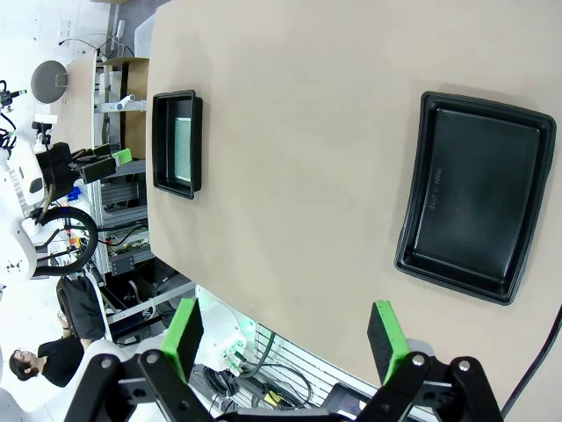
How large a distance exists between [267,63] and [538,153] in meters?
0.36

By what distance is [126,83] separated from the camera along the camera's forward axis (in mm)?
1570

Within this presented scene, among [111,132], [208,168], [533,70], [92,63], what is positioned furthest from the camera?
[111,132]

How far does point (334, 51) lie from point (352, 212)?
0.20m

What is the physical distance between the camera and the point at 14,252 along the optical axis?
1.205ft

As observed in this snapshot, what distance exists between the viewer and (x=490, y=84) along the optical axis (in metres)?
0.24

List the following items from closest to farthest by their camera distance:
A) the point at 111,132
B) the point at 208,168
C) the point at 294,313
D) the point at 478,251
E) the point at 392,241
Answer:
the point at 478,251 < the point at 392,241 < the point at 294,313 < the point at 208,168 < the point at 111,132

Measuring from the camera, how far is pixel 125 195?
2.06 meters

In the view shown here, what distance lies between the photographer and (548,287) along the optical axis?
0.789 ft

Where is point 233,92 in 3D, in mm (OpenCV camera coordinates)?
(-74, -198, 462)

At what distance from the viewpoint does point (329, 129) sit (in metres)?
0.38

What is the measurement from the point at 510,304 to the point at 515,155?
161 millimetres

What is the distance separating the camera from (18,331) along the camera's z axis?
6.512 feet

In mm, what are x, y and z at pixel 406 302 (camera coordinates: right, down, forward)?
(155, 103, 356)

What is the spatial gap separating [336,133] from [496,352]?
33.5 cm

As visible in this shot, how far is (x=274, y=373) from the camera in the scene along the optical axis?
76.4cm

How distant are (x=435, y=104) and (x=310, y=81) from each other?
0.17 meters

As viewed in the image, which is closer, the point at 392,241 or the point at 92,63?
the point at 392,241

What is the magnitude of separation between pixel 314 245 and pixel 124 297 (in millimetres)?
2370

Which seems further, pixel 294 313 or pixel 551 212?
pixel 294 313

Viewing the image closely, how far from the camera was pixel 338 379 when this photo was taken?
0.63 m

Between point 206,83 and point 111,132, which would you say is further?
point 111,132

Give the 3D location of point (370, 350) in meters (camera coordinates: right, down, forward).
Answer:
(0.126, 0.184, 0.403)
